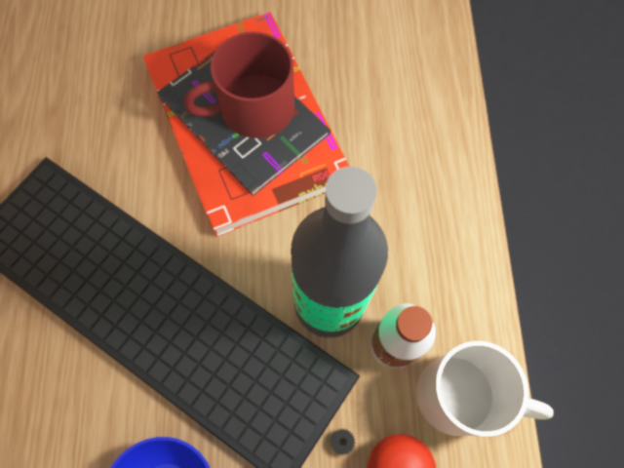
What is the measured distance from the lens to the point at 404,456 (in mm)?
511

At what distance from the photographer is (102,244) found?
0.617 meters

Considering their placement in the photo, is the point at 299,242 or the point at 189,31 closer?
the point at 299,242

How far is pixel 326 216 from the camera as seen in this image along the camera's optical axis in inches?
14.16

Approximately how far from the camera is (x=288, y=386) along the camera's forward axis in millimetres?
570

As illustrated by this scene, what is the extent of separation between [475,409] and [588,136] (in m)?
1.216

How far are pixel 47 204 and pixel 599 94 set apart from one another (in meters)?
1.503

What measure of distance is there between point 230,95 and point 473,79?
32.2 cm

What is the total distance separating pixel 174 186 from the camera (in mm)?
660

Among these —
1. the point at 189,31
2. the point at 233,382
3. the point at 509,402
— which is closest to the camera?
the point at 509,402

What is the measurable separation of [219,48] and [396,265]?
0.300 metres

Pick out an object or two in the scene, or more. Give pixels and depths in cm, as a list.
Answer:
- keyboard (170,320): 59.4 cm
- bottle (403,335): 48.6 cm

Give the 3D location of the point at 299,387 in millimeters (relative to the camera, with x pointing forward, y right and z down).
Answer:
(573, -12, 155)

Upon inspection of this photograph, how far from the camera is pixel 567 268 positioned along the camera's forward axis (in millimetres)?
1421

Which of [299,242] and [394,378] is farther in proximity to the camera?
[394,378]

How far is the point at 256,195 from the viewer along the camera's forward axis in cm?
63.4

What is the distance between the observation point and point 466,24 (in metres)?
0.743

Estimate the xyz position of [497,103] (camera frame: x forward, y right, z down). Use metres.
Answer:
(1.578, 0.516, -0.361)
